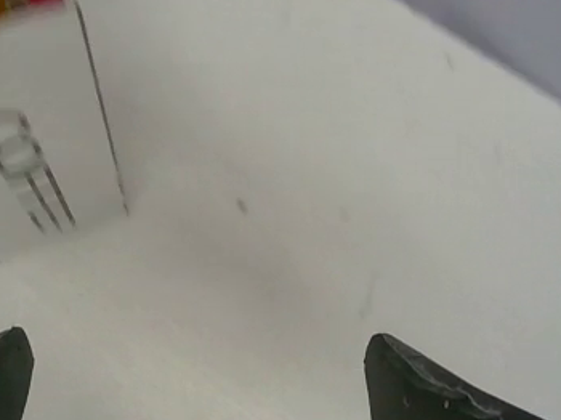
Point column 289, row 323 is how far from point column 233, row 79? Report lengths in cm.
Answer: 18.5 cm.
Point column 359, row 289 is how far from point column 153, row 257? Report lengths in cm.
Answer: 14.3 cm.
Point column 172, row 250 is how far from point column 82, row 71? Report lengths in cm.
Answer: 17.4 cm.
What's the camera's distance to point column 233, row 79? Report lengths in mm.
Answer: 475 mm.
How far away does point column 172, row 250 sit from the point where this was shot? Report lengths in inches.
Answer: 16.7 in.
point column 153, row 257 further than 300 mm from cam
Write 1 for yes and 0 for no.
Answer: 1
